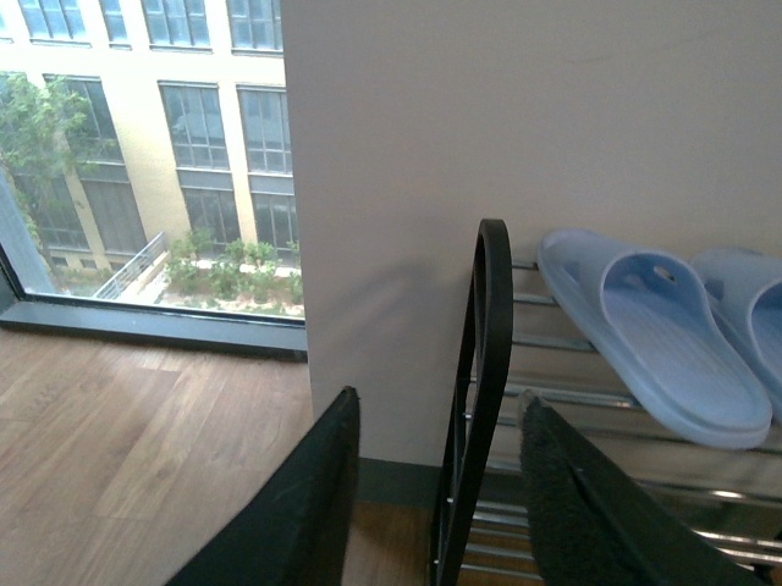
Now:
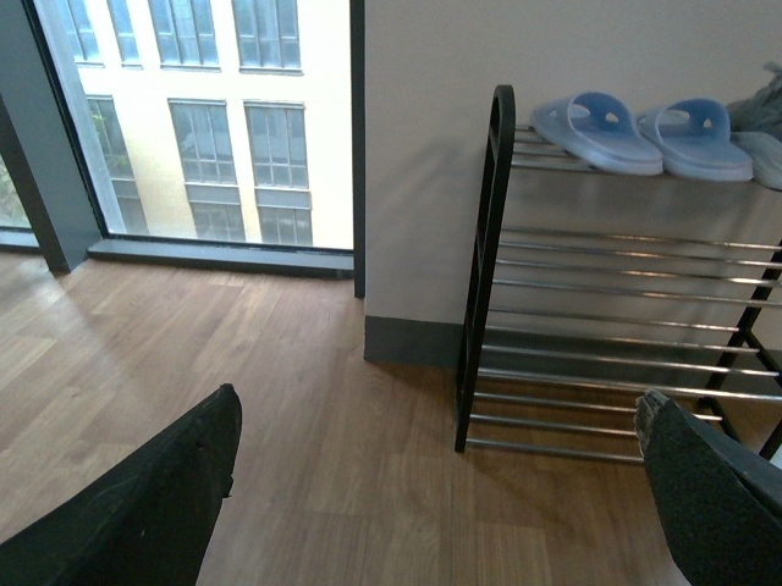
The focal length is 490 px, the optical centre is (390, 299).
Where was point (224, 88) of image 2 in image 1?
[215, 70]
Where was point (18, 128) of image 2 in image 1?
out of view
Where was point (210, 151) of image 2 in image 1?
[202, 135]
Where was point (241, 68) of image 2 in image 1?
[233, 50]
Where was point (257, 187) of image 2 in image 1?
[250, 173]
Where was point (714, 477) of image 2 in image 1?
on the gripper
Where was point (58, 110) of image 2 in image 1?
hidden
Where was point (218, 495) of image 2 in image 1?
on the gripper
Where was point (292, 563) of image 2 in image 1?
out of view
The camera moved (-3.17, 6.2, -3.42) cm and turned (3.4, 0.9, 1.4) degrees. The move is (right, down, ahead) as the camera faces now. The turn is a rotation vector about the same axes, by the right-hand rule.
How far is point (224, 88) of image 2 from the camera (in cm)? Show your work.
In image 1: (215, 70)
Lens distortion: small
Without the rotation = (215, 70) rotated by (-3.4, -0.9, -1.4) degrees = (206, 108)
Shift in y = 108 − 88 = 20 px
Pixels from centre = 108 − 299 = -191 px
Depth = (focal length × move down − pixels from centre × move ahead) / shift = (490 × 6.2 − (-191) × (-3.42)) / 20 = (3038 − 653.22) / 20 = 2384.78 / 20 = 119.2 cm
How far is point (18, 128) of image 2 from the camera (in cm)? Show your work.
In image 1: out of view, so can't triangulate
Estimated depth ≈ 111.9 cm
